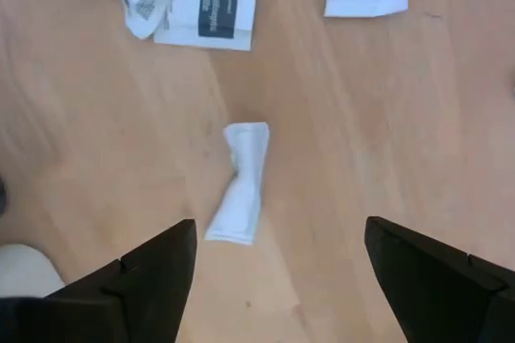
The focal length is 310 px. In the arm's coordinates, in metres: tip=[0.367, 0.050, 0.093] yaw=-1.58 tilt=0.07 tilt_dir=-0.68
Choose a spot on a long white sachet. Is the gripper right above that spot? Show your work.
Long white sachet: at (240, 181)
Going straight down, the gripper lands at: (260, 163)
Gap right in the image ~ -0.013 m
Gap up in the image ~ -0.012 m
Image right, in the arm's axes = (cos(yaw), sin(yaw)) = (cos(-1.58), sin(-1.58)) = (-0.009, -1.000)
Image up, in the arm's axes = (-sin(yaw), cos(yaw)) = (1.000, -0.009)
Move = gap right * image right + gap up * image up = -0.013 * (-0.009, -1.000) + (-0.012) * (1.000, -0.009) = (-0.012, 0.013) m
New position = tip + move = (0.367, 0.050) + (-0.012, 0.013) = (0.355, 0.063) m
Length of the move = sqrt((-0.012)**2 + 0.013**2) = 0.018 m
Lined up (within 0.02 m)? 0.018 < 0.02, so yes
